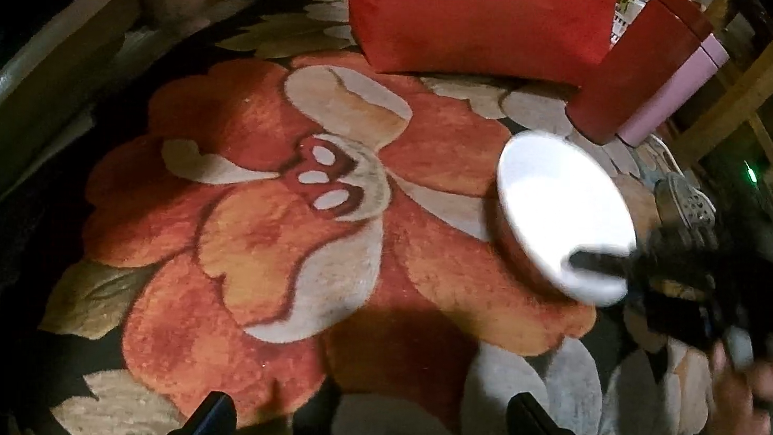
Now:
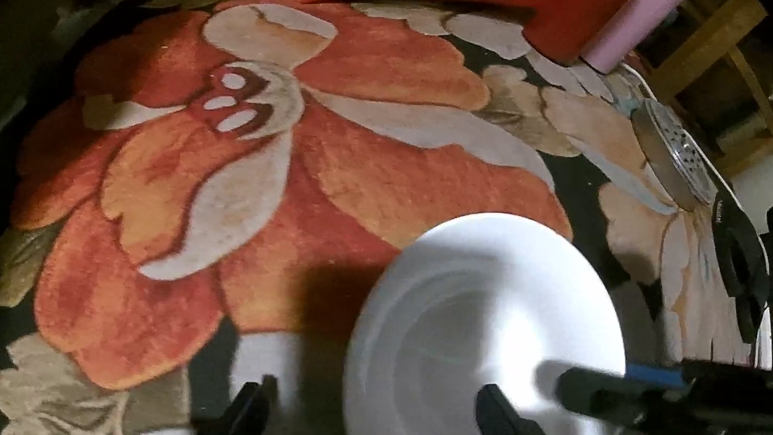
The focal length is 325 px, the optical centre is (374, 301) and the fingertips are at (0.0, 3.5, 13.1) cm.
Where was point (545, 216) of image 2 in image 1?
[577, 306]
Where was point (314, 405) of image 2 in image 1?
out of view
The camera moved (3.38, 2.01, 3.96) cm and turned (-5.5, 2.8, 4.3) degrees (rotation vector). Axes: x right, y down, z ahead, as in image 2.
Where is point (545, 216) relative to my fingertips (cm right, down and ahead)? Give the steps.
In image 1: (577, 306)
Lens distortion: too large to triangulate
Estimated depth ≈ 17.3 cm
Right of the camera ≈ 10.3 cm
Down from the camera ≈ -5.1 cm
Offset = (right, down, depth) − fingertips = (10.3, -5.1, 17.3) − (0.0, 3.5, 13.1) = (10.3, -8.6, 4.2) cm
Between the fingers? no
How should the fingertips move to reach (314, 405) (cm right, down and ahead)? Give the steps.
In image 1: out of view, so can't triangulate
Estimated depth ≈ 13.0 cm
Right of the camera ≈ -2.5 cm
Down from the camera ≈ 4.4 cm
Offset = (right, down, depth) − fingertips = (-2.5, 4.4, 13.0) − (0.0, 3.5, 13.1) = (-2.5, 0.9, -0.1) cm
Between the fingers? maybe
